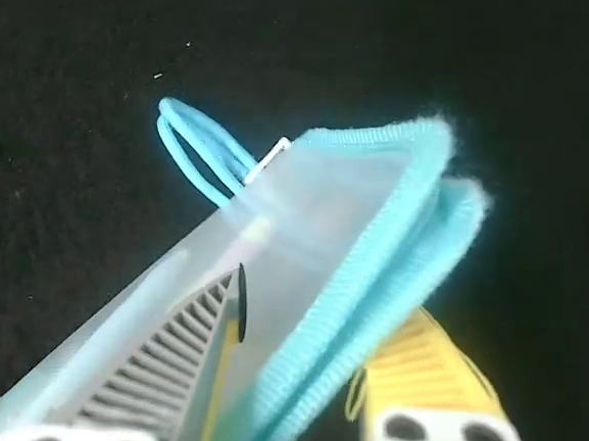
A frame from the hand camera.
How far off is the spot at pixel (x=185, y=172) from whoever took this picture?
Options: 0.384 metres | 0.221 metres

0.221 metres

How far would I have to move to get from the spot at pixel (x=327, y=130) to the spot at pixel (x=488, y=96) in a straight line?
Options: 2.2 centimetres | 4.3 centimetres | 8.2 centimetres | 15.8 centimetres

8.2 centimetres

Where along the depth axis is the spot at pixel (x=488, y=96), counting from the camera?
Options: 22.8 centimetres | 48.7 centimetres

22.8 centimetres

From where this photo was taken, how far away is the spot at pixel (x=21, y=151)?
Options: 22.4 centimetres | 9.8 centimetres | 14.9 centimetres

22.4 centimetres

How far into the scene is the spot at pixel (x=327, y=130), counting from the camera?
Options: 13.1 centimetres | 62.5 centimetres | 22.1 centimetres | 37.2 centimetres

22.1 centimetres

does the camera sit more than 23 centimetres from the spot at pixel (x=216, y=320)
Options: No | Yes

No

